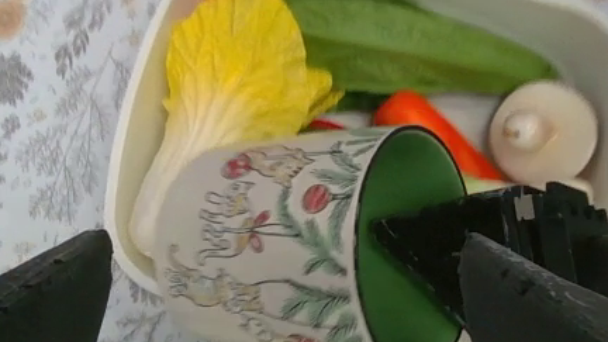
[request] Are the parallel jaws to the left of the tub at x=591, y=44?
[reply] Yes.
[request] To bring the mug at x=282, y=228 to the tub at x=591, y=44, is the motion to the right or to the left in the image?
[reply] Right.
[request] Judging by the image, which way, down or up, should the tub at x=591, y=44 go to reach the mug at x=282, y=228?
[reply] Down.
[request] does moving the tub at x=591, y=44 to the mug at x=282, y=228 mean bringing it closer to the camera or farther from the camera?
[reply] Closer.
